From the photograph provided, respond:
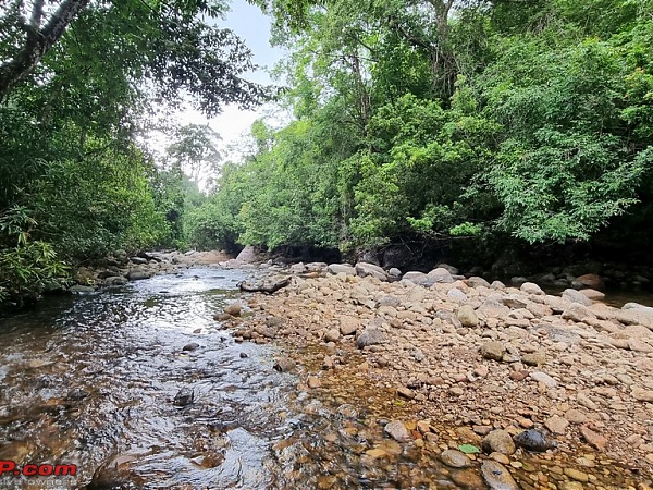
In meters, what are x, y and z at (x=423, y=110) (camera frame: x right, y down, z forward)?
(2.88, -4.04, 9.95)

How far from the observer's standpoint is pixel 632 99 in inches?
261

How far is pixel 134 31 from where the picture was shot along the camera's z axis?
16.5 ft

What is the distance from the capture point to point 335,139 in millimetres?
13327

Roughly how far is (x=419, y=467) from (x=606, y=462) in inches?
43.3

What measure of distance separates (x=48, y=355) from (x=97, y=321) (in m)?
1.59

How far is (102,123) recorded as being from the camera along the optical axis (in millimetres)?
6650

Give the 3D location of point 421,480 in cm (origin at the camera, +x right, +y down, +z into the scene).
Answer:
(53, 135, 189)

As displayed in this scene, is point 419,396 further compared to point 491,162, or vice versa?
point 491,162

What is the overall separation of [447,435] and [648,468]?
1051 millimetres

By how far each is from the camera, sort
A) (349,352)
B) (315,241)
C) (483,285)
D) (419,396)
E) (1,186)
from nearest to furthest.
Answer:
1. (419,396)
2. (349,352)
3. (1,186)
4. (483,285)
5. (315,241)

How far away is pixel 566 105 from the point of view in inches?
285

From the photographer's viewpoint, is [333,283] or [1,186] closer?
[1,186]

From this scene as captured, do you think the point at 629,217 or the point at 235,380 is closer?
the point at 235,380

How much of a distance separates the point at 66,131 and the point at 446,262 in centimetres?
1136

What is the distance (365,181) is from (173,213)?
17.0 m

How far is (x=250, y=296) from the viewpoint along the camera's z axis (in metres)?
7.60

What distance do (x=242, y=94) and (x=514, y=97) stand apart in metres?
6.19

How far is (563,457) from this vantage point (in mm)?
2068

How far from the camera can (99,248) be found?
26.9 feet

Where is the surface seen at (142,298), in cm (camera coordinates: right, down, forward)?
(-421, 122, 712)

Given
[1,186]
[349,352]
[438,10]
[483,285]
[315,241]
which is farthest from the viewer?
[315,241]

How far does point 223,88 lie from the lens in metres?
7.39
